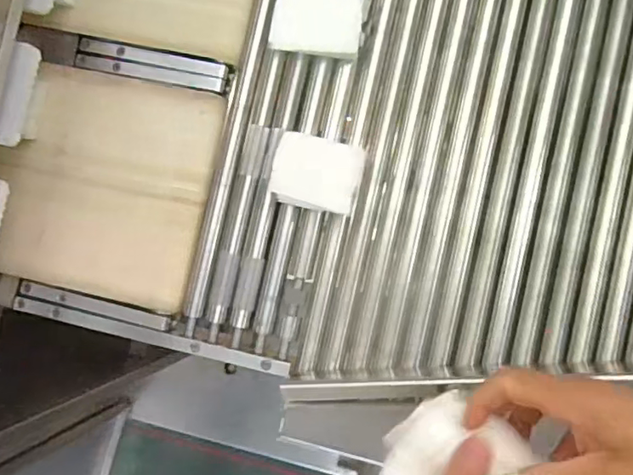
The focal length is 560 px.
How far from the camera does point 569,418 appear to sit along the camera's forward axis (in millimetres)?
365

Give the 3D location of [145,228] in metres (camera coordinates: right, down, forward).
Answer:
(-0.198, -0.011, 0.650)

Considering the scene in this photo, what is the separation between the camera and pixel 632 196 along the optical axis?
1.905ft

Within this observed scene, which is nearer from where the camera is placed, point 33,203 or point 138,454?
point 33,203

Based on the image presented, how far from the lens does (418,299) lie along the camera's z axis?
2.018ft

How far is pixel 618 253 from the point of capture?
1.911ft

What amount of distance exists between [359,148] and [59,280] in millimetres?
376

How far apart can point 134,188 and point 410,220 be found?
31.9 centimetres

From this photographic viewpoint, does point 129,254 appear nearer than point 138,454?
Yes

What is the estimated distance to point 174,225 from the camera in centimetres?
64.5

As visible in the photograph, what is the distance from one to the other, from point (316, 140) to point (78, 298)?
0.332 meters

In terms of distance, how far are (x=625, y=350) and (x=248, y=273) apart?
41.0 centimetres

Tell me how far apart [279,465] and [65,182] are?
88.3 cm

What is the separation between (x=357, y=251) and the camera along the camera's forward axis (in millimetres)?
626

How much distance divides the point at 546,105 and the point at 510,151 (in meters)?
0.061

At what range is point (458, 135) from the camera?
0.611m

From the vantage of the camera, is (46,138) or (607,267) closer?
(607,267)

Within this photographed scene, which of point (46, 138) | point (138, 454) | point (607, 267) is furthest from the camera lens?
point (138, 454)

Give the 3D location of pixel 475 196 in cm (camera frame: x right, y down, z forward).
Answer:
(17.4, -4.5, 60.8)

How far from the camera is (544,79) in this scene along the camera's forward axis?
0.596 meters

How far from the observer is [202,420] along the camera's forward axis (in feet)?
4.581

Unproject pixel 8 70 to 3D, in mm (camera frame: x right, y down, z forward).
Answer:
(-319, -174, 582)

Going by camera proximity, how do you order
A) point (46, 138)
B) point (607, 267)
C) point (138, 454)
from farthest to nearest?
point (138, 454), point (46, 138), point (607, 267)
